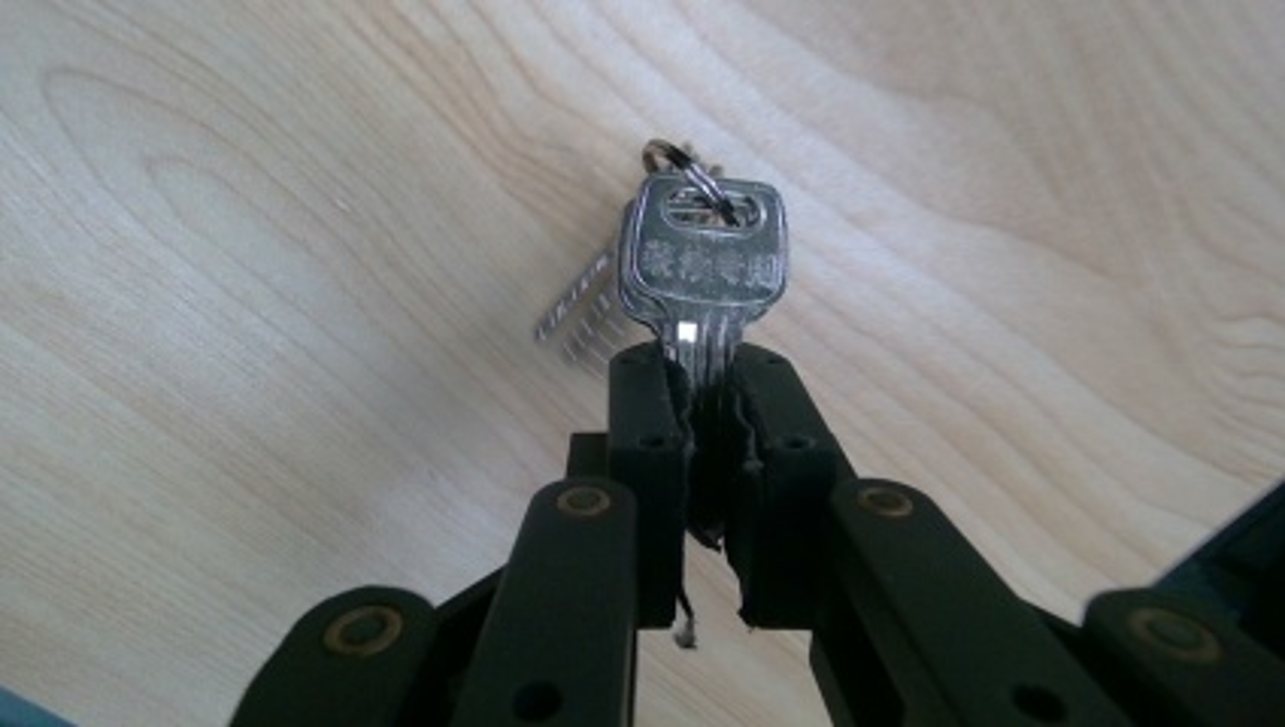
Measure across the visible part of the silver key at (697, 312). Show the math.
Real size ≈ 2.9 cm
Edges: (691, 382), (708, 204)
Size in pixels = √((708 - 691)² + (382 - 204)²) = 179 px
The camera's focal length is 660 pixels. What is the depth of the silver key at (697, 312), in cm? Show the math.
Depth = focal length · real size / size in pixels = 660 · 2.9 / 179 = 10.7 cm
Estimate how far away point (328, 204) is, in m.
0.13
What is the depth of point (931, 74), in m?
0.14
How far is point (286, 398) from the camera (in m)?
0.14
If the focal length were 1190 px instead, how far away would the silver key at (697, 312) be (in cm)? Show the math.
Depth = focal length · real size / size in pixels = 1190 · 2.9 / 179 = 19.3 cm
